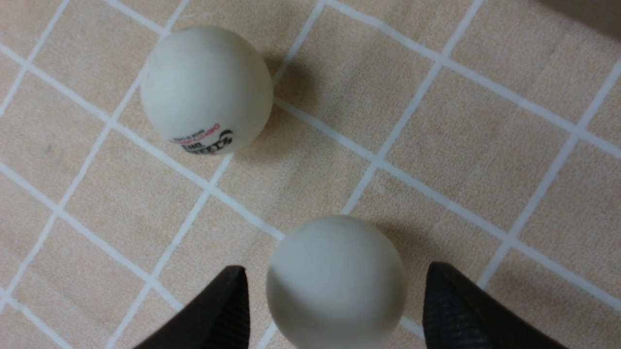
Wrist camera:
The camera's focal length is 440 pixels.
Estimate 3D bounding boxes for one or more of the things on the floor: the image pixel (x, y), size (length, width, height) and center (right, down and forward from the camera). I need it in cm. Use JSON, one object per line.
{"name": "white ball", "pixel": [207, 90], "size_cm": [3.6, 3.3, 3.8], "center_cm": [-2.8, -2.4, 14.2]}

